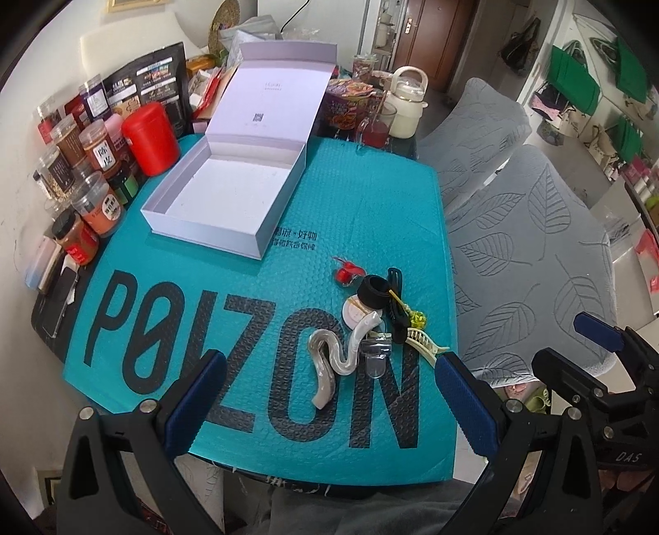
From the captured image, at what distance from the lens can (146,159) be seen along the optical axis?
39.0 cm

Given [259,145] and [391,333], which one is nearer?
[391,333]

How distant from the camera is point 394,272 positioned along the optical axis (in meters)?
0.353

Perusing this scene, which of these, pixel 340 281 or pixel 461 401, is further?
pixel 340 281

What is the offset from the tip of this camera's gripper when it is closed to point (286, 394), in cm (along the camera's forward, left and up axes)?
(14.9, 5.0, -10.5)

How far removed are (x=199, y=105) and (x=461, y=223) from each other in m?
0.674

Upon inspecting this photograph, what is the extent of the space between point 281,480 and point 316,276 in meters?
0.283

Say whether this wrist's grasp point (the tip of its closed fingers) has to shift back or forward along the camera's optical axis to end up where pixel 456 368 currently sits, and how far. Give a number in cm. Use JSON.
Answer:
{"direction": "back", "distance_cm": 3.9}

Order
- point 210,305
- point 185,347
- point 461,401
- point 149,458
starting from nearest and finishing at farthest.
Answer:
point 149,458, point 461,401, point 185,347, point 210,305

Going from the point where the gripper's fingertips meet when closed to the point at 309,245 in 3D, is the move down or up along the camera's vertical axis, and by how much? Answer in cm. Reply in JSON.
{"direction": "up", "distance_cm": 8.4}

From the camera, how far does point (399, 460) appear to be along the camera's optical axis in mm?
240

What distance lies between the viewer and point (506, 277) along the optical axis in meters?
0.378

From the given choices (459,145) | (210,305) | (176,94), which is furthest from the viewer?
(459,145)

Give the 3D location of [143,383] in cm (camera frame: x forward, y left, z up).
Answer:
(25.3, 25.0, -14.3)

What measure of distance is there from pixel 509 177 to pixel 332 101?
16.79 inches

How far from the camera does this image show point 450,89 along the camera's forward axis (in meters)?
2.558

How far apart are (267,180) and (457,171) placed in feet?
1.864

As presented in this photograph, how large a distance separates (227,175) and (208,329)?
29.9 cm

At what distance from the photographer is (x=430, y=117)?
2142 mm

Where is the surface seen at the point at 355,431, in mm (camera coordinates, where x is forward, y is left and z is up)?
(261, -33, -184)

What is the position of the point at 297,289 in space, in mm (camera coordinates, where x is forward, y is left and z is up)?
(346, 41, -15)

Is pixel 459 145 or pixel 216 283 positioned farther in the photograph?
pixel 459 145

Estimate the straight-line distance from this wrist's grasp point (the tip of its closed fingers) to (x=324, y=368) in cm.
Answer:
15.3

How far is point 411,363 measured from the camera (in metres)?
0.310

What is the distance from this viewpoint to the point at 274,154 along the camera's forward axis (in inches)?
17.36

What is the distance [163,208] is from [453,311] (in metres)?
0.517

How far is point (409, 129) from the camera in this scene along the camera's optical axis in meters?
0.536
